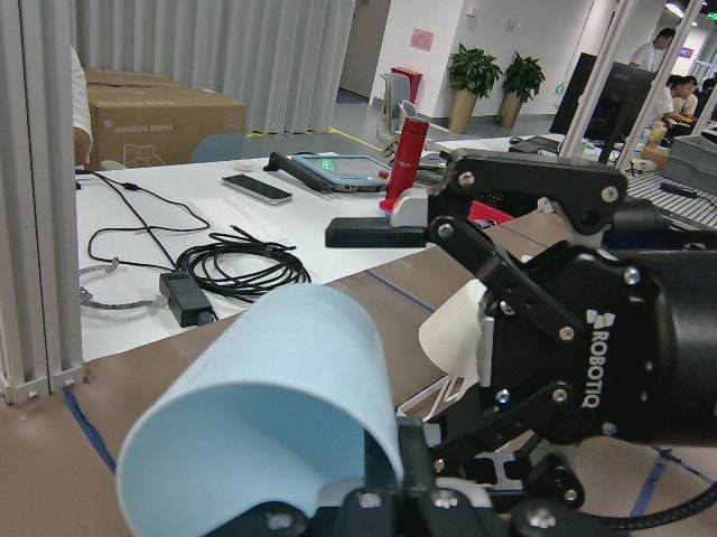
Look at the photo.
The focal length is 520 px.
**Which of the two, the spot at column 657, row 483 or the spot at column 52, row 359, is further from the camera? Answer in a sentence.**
That's the spot at column 657, row 483.

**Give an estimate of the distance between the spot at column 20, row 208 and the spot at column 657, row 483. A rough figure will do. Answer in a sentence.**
The distance is about 660 mm.

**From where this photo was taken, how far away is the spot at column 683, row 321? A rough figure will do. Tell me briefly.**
170 mm.

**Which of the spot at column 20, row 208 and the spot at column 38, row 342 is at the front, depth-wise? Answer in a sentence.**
It's the spot at column 20, row 208.

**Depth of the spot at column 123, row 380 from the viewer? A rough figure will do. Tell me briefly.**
518 mm, roughly.

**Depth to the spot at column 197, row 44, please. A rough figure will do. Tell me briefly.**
Depth: 3596 mm.

